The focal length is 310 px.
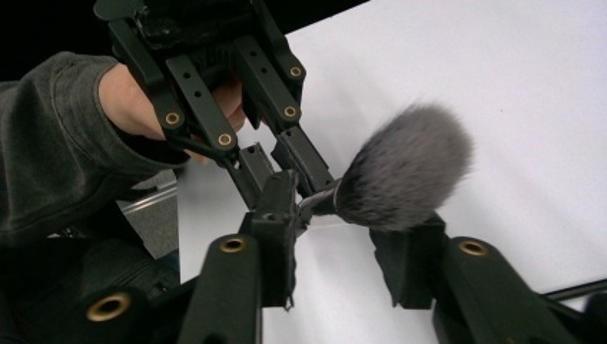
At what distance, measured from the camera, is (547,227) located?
0.197m

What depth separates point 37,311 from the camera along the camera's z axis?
302mm

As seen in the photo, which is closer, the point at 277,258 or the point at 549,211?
the point at 277,258

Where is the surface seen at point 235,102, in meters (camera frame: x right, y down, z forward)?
(-0.041, -0.042, 0.189)

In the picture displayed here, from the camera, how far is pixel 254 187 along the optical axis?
12.8 cm

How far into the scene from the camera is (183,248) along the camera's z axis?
0.878 feet

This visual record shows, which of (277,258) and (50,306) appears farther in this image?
(50,306)

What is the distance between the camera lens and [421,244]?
0.240 ft

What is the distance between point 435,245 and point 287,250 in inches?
1.39

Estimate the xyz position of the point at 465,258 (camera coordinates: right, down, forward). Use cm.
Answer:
(3.5, 1.9, 6.6)

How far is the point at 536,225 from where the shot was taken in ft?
0.654

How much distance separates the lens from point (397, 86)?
32.1 cm

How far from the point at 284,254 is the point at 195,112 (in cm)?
8.0

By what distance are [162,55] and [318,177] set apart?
8.8 cm

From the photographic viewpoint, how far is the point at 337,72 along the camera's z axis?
1.201ft

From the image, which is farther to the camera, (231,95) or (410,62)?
(410,62)

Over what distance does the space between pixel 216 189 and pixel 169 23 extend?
18.4 centimetres
